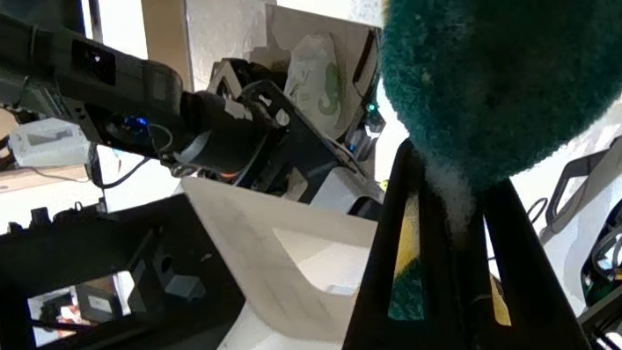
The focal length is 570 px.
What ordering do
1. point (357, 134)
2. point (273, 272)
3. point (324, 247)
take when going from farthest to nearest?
1. point (357, 134)
2. point (324, 247)
3. point (273, 272)

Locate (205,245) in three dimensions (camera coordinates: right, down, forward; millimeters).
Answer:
(-53, 36, 303)

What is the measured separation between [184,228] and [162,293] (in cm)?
3.7

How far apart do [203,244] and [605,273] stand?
919mm

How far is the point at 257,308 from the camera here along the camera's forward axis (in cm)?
27.1

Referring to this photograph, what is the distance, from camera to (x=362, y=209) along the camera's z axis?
0.54 metres

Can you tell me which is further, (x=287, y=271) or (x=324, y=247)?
(x=324, y=247)

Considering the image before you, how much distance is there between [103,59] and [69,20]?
96.7cm

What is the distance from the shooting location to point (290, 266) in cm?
32.7

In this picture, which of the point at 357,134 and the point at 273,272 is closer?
the point at 273,272

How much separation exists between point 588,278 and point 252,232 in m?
0.89

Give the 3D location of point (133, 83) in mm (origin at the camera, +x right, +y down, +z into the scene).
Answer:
(-167, -87, 569)

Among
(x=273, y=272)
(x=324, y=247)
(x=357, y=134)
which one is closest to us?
(x=273, y=272)

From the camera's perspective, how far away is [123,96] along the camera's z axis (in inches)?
21.98

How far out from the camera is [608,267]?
0.98 metres

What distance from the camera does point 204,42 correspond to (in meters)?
3.27

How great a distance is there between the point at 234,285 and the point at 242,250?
0.04m

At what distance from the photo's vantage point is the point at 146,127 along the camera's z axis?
59.9 centimetres

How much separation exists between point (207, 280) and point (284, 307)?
40mm

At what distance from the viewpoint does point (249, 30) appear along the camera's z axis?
2792mm

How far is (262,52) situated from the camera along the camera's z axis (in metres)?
2.64

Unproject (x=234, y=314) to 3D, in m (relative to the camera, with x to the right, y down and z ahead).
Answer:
(-0.035, 0.065, 0.273)

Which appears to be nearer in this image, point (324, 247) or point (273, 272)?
point (273, 272)
